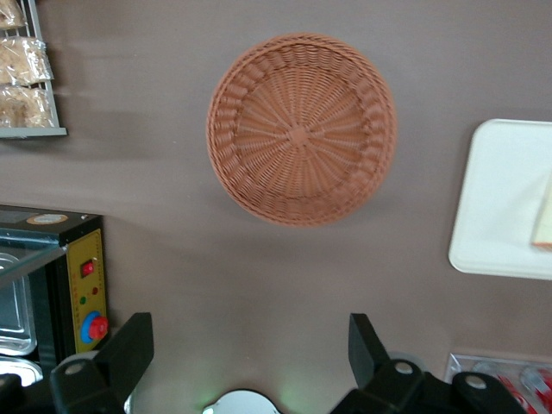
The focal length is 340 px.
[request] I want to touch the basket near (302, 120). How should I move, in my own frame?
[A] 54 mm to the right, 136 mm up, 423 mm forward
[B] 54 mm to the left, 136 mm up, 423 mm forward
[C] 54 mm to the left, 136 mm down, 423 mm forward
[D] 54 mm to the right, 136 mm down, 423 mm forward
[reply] [A]
